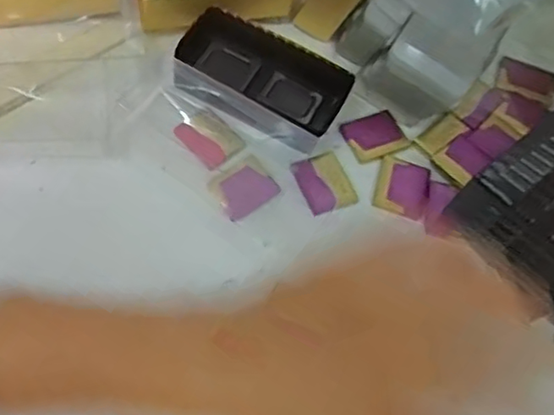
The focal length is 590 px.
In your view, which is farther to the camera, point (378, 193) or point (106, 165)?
point (378, 193)

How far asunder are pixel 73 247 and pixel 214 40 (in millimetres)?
180

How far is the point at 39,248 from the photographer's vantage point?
0.347 metres

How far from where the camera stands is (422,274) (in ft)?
1.318

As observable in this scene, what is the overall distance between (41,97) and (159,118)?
8.6 cm

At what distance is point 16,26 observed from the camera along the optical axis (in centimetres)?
41.1

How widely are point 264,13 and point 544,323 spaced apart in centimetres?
27.9

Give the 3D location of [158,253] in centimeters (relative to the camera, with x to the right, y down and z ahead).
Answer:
(-7.6, 2.9, 36.6)

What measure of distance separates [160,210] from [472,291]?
0.655ft

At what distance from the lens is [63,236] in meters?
0.355

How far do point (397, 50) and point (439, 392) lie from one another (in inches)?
8.49

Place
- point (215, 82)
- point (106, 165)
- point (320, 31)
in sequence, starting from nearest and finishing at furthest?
point (106, 165)
point (215, 82)
point (320, 31)

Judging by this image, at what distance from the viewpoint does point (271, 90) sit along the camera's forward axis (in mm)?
425

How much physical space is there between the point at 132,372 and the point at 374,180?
0.241 meters

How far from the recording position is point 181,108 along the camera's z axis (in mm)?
410

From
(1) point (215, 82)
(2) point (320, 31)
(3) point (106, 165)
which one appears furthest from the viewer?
(2) point (320, 31)

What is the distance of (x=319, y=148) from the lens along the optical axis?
1.388 ft

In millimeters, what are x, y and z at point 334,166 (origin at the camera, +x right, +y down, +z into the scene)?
(35, -27, 420)

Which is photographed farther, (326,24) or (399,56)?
(326,24)

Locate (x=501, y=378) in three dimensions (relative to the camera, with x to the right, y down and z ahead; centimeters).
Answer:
(12.7, 10.1, 38.5)

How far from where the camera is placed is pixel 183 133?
405mm

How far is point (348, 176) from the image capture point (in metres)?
0.421

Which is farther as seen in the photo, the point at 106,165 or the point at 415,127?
the point at 415,127
